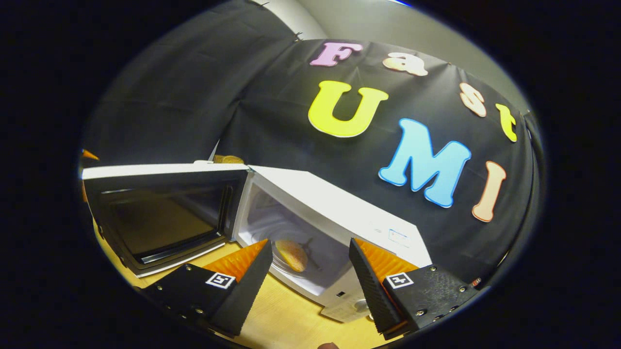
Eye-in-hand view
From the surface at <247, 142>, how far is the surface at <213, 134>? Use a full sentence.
The vector from the surface at <247, 142> to the surface at <213, 134> has a length of 242 millimetres.
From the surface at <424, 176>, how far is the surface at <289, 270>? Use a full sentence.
The vector from the surface at <424, 176> to the surface at <289, 270> has a length of 552 millimetres.
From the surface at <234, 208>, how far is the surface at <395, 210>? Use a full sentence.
The vector from the surface at <234, 208> to the surface at <395, 210> has a length of 529 millimetres.
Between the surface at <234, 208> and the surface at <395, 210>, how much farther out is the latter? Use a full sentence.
The depth gap between the surface at <234, 208> and the farther surface at <395, 210> is 192 millimetres.
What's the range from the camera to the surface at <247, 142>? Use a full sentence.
From the viewpoint of this photo, the surface at <247, 142> is 766 millimetres away.
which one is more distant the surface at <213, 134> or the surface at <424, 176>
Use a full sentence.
Measured from the camera, the farther of the surface at <213, 134> and the surface at <424, 176> is the surface at <213, 134>.
